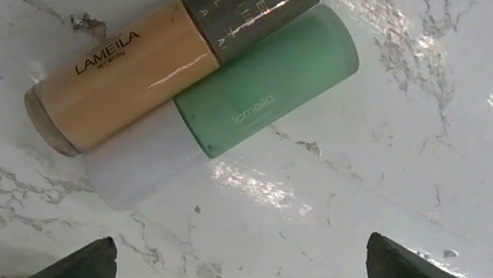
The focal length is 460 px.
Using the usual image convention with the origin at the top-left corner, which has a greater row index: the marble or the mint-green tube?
the marble
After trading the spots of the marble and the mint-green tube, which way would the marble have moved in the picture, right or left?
left
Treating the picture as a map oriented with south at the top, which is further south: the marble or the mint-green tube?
the mint-green tube
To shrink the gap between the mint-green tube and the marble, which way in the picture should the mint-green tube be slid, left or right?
right
